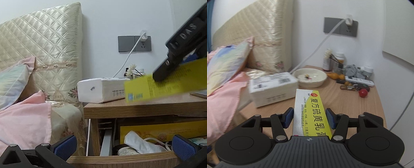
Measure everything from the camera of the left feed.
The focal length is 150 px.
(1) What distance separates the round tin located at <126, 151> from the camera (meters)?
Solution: I'd estimate 0.292 meters.
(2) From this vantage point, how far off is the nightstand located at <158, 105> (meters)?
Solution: I'd say 0.287 meters.
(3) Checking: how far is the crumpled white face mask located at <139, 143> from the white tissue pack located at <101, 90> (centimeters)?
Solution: About 14.8 centimeters apart.
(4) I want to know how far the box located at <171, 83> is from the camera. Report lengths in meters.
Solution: About 0.194 meters.
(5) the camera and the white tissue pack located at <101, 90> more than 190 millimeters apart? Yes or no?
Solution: yes
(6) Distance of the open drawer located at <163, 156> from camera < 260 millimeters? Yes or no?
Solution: yes
